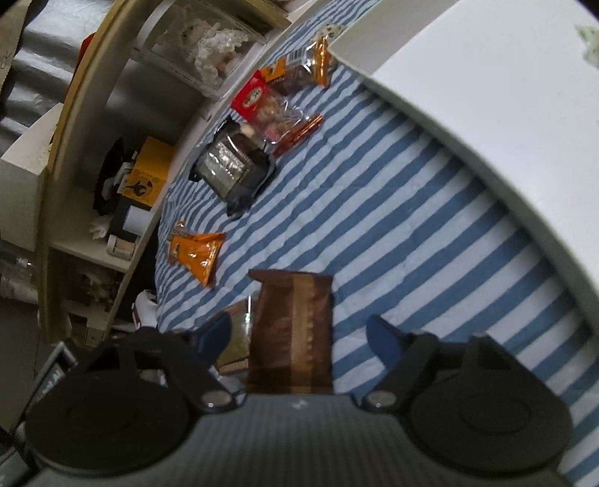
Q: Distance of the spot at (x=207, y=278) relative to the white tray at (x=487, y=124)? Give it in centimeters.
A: 27.7
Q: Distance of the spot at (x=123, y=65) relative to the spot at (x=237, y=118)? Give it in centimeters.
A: 43.5
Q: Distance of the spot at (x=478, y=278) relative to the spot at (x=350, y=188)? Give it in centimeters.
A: 11.0
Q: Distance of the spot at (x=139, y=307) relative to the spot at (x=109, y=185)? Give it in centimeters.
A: 32.7
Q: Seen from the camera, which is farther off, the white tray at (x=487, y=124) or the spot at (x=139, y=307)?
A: spot at (x=139, y=307)
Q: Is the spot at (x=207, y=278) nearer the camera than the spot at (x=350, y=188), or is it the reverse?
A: spot at (x=350, y=188)
